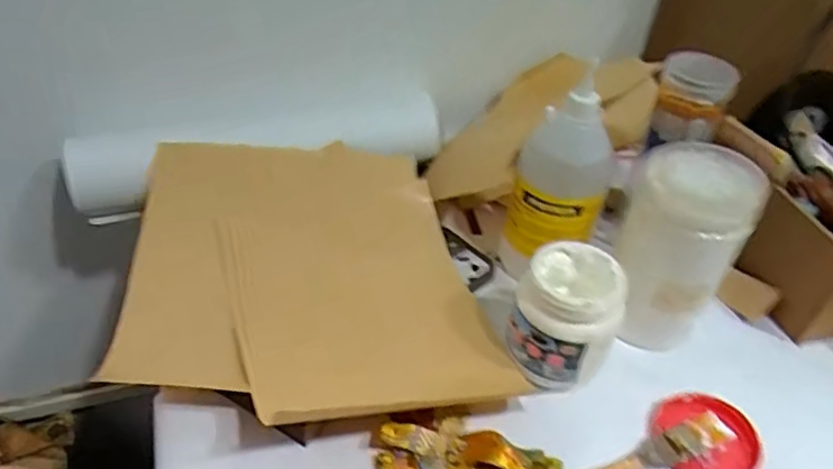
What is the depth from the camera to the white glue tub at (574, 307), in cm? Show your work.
Edges: (564, 241), (564, 391)
True span parallel to the image plane ~ 11.2 cm
Apparent span = 391 - 241 = 150 px
Focal length ~ 650 px
Depth = focal length * true span / apparent span = 650 * 11.2 / 150 = 48.5 cm
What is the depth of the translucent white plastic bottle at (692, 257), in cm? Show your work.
Edges: (721, 145), (623, 341)
True span parallel to the image plane ~ 17.3 cm
Apparent span = sqrt((721 - 623)**2 + (341 - 145)**2) = 219 px
Depth = focal length * true span / apparent span = 650 * 17.3 / 219 = 51.3 cm
